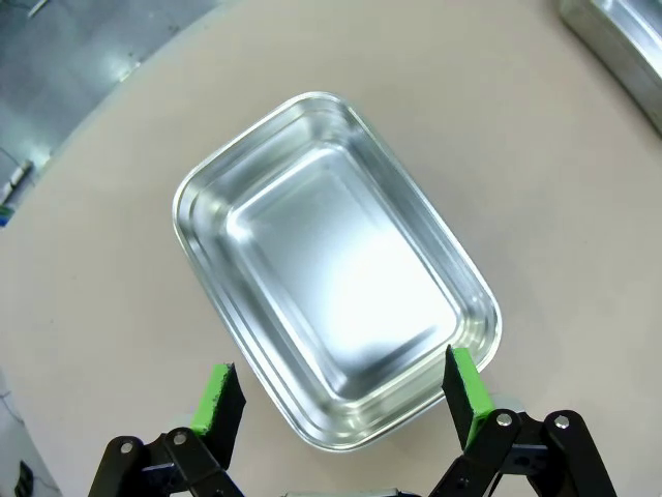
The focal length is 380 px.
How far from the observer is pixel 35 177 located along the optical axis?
1.43m

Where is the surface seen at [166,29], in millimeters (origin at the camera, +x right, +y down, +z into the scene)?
(-775, -1052, 1420)

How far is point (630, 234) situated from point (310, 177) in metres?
0.25

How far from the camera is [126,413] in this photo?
0.26 m

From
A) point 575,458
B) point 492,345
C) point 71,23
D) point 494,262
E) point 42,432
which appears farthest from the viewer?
point 71,23

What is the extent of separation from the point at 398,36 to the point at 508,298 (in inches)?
8.59

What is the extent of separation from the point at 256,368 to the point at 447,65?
25.4 cm

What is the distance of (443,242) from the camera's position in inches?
7.70

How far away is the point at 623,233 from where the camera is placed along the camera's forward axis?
225mm

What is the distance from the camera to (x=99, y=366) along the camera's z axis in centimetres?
26.7

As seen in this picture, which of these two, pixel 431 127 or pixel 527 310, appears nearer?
pixel 527 310

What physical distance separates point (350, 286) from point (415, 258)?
1.85 inches

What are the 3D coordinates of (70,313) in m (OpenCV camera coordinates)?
(-0.234, 0.053, 0.278)

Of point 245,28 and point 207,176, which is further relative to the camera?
point 245,28

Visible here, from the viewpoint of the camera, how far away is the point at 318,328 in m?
0.25

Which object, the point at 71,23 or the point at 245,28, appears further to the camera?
the point at 71,23

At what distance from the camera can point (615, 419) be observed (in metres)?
0.21

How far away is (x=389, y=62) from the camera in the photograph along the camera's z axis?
26.4cm

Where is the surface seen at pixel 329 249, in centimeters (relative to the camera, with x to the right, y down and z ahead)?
(-0.1, -0.4, 25.3)

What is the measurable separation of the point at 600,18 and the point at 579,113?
0.307 feet

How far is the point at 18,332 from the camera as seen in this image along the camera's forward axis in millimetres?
287

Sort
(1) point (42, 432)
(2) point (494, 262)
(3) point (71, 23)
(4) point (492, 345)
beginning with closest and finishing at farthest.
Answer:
1. (4) point (492, 345)
2. (2) point (494, 262)
3. (1) point (42, 432)
4. (3) point (71, 23)
